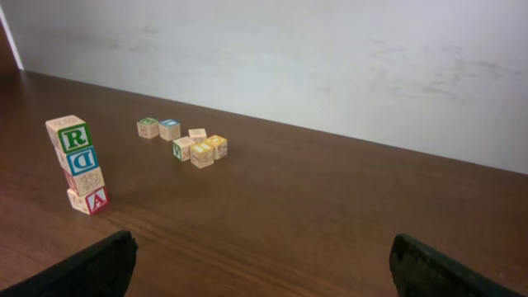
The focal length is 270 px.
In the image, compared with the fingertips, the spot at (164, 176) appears higher.
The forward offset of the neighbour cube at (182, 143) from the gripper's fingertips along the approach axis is 34.3 cm.
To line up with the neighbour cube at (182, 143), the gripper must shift left.
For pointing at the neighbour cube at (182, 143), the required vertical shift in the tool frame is down.
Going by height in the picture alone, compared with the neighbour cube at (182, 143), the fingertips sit lower.
